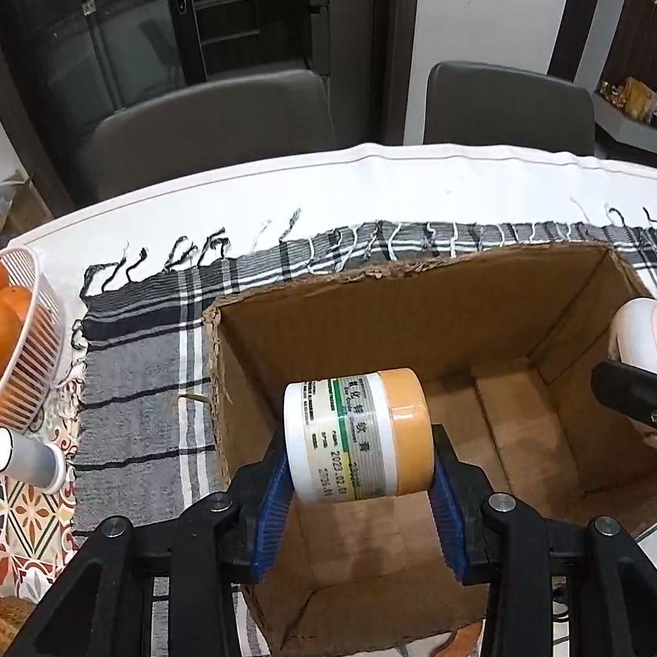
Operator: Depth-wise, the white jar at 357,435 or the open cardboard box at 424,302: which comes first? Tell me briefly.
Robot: The white jar is closest.
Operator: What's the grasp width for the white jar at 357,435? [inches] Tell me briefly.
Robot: My estimate is 1.5 inches.
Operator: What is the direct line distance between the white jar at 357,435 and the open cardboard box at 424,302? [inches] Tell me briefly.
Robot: roughly 4.4 inches
